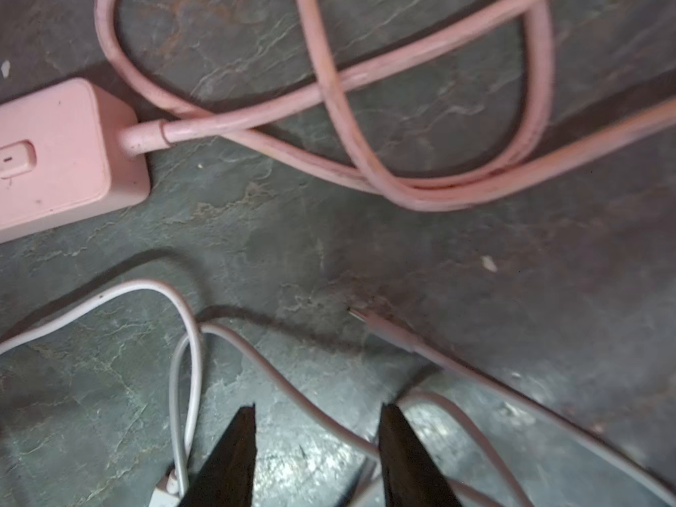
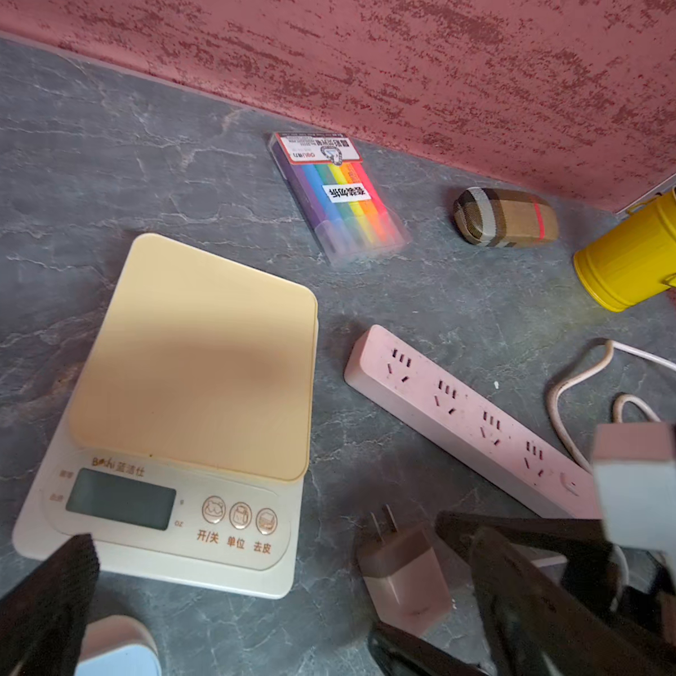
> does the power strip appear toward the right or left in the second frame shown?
right
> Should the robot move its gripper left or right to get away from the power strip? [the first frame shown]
right
